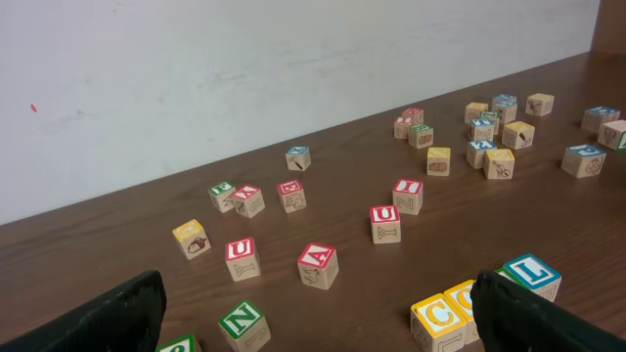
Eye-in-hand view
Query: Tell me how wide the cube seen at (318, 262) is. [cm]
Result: 4.1 cm or so.
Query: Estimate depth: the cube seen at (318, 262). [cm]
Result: Depth: 29.7 cm.
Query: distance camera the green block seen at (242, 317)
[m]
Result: Roughly 0.259 m.
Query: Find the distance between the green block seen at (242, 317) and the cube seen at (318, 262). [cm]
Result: Around 8.1 cm.
